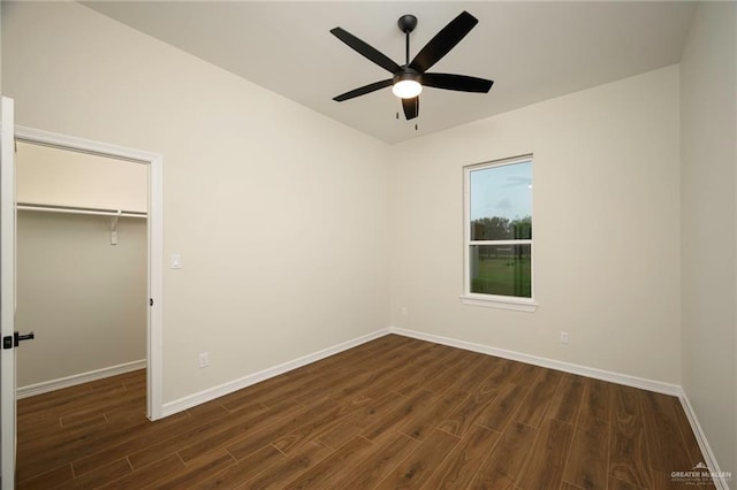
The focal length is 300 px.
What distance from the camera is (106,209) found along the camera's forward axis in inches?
125

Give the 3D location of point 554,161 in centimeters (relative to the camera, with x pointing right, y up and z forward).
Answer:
(210, 94, 341)

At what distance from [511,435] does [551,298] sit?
70.2 inches

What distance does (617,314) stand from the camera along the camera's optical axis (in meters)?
3.03

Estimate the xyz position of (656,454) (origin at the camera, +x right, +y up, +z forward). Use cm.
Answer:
(188, -137, 197)

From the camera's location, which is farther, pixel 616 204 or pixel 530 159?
pixel 530 159

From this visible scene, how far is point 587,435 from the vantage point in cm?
218

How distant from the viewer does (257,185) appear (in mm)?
3145

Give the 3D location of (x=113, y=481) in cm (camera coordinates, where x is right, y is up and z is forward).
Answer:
(-149, -138, 176)

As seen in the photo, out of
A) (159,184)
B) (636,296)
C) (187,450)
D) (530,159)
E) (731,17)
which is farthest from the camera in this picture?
(530,159)

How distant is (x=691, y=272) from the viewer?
7.75 ft

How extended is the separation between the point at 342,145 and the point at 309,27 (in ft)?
5.94

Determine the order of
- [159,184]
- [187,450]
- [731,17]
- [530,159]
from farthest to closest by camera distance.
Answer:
[530,159] > [159,184] > [187,450] > [731,17]

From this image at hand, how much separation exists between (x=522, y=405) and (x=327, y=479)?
1.77m

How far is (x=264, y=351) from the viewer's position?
3.18 meters

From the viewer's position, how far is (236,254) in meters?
2.97

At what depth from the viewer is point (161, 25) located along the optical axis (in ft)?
7.59

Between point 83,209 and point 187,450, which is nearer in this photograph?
point 187,450

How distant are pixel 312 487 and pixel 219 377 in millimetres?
1547

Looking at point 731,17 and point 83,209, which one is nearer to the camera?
point 731,17

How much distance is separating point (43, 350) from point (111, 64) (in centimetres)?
267

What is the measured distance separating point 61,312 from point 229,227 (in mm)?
1896

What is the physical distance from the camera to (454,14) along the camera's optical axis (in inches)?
85.9
